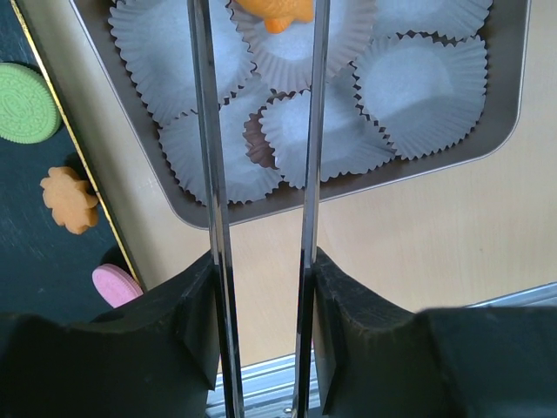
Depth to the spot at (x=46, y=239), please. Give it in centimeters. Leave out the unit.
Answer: 24.5
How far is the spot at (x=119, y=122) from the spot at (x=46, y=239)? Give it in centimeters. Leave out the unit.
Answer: 10.9
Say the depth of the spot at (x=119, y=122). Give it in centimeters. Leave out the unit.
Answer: 21.0
